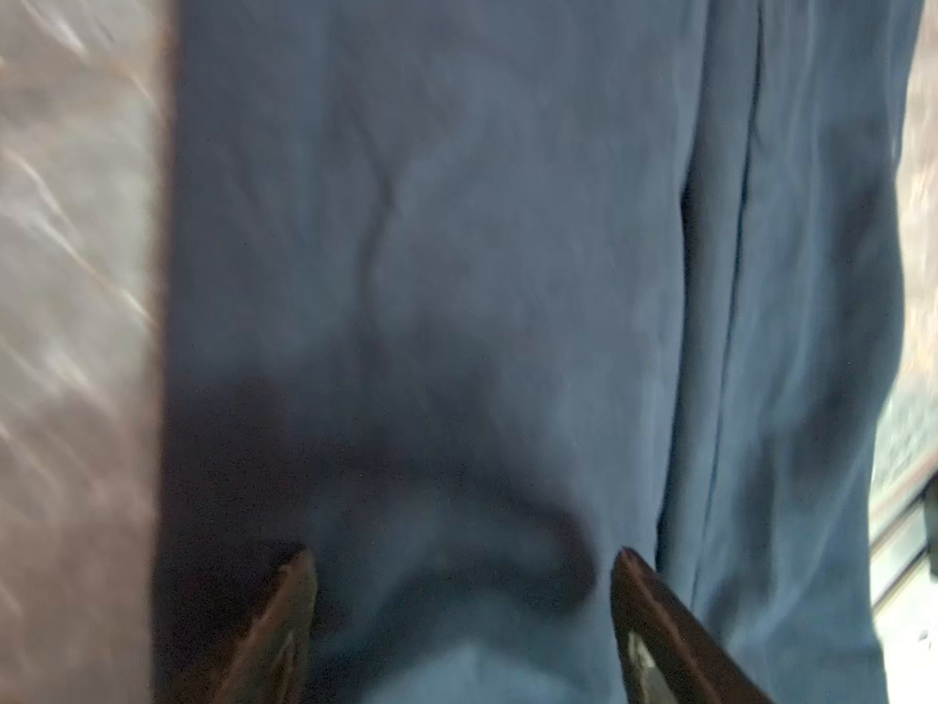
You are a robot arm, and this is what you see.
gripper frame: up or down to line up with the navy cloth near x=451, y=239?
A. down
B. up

B

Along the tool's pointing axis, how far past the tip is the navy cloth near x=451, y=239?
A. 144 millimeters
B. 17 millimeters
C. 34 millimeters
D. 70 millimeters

C

